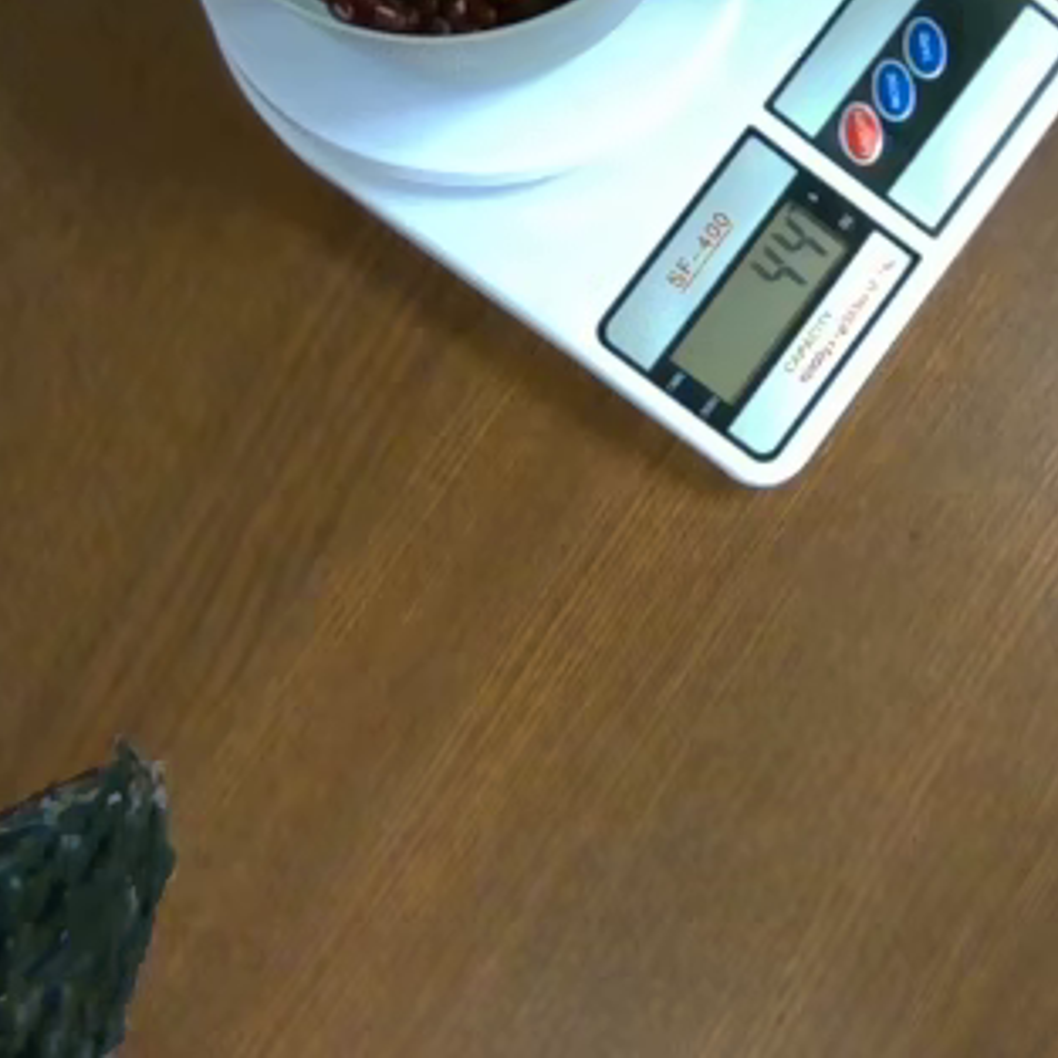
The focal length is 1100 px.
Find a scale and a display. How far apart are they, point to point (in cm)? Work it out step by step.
Scale: pixel (711, 194), depth ≈ 28.0 cm
Display: pixel (785, 265), depth ≈ 28.1 cm
Difference across the image ≈ 2.6 cm
Depth difference = 28.1 - 28.0 = 0.1 cm
Straight-line distance = √(difference across the image² + depth difference²) = √(2.6² + 0.1²) = 2.6 cm
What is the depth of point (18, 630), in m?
0.29
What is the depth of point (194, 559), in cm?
29.3
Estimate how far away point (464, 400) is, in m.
0.30
